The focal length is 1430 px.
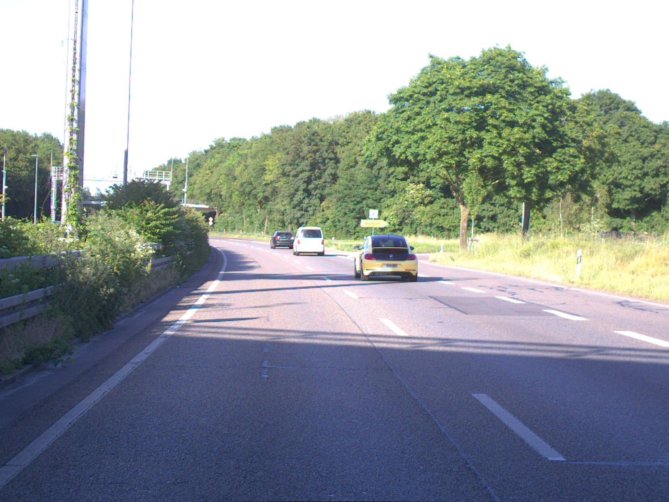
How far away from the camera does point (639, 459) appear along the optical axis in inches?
384

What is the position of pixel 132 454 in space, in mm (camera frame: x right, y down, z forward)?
(-1353, 1357, 9589)

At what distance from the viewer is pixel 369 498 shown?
8.17 meters

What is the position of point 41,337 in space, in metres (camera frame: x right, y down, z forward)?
(-3.25, 0.96, 15.89)

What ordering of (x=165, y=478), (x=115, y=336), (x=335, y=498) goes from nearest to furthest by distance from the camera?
(x=335, y=498)
(x=165, y=478)
(x=115, y=336)

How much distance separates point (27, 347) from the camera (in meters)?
15.2

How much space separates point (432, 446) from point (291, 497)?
2.19m

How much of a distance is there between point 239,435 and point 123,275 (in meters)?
11.6

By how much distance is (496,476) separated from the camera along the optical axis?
29.1 feet

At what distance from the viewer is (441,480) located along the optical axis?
8.82 meters

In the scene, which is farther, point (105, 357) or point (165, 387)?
point (105, 357)

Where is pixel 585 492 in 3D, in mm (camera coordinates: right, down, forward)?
(1465, 1397, 8381)

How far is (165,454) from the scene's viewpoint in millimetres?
9647

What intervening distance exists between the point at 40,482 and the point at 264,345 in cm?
1002

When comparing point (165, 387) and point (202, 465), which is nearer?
point (202, 465)

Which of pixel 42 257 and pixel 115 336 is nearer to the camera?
pixel 42 257

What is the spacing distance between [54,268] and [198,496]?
10.7 meters

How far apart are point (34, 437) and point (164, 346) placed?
7659mm

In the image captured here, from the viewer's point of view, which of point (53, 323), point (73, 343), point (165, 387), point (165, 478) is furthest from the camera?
point (53, 323)

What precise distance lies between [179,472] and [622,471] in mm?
2820

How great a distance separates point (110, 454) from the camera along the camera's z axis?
31.3 feet

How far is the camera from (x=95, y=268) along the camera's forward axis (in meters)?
19.3

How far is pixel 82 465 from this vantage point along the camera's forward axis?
9175mm
